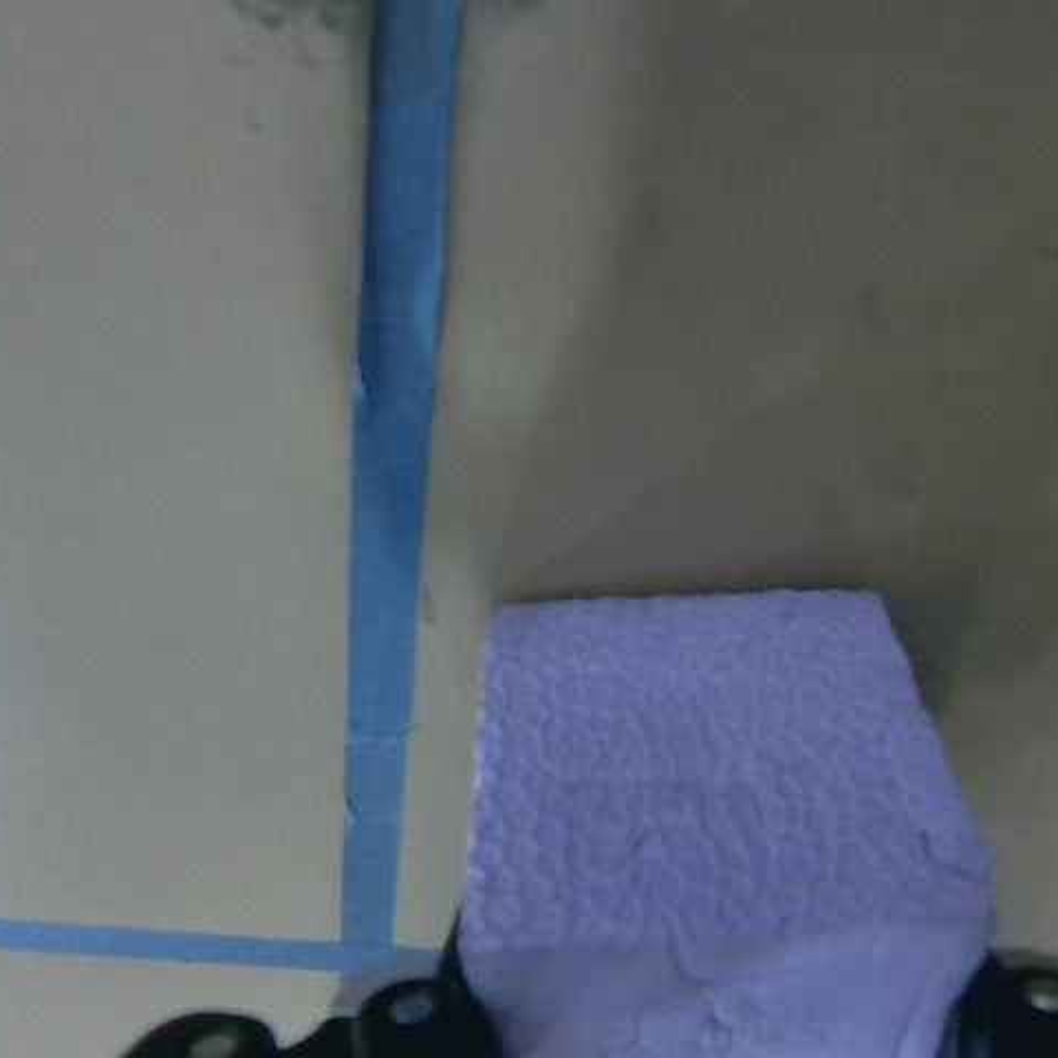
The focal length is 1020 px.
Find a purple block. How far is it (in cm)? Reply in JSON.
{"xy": [732, 860], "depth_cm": 11.1}
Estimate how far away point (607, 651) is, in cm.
14.1
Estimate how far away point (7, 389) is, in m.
0.131
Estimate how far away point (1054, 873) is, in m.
0.199
